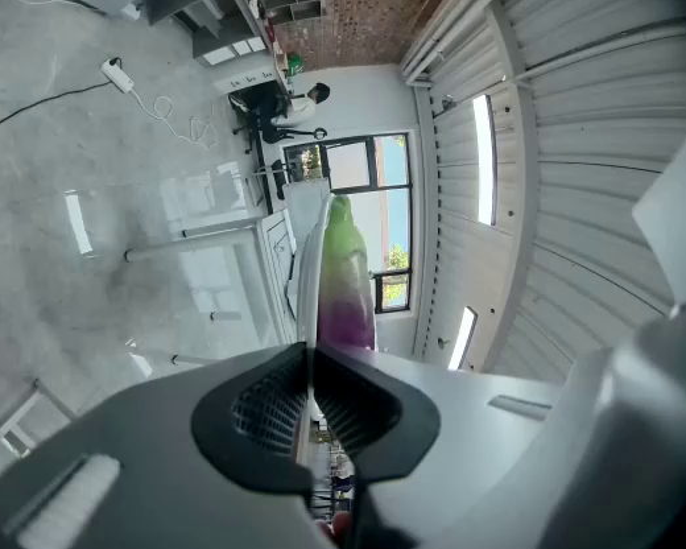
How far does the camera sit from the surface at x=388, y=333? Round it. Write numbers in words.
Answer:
Four hundred forty centimetres
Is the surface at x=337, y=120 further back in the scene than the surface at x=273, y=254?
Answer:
Yes
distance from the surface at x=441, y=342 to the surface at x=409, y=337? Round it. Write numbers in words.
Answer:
One hundred sixty-eight centimetres
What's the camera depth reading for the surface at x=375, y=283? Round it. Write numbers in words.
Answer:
Four hundred nineteen centimetres
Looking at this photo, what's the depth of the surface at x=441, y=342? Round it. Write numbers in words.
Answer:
Two hundred eighty-eight centimetres
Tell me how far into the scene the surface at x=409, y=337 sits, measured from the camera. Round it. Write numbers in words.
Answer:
Four hundred fifty-one centimetres
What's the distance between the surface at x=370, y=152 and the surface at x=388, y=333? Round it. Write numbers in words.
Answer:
Three hundred sixty-eight centimetres
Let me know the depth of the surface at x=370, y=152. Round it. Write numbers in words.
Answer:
Three hundred ten centimetres
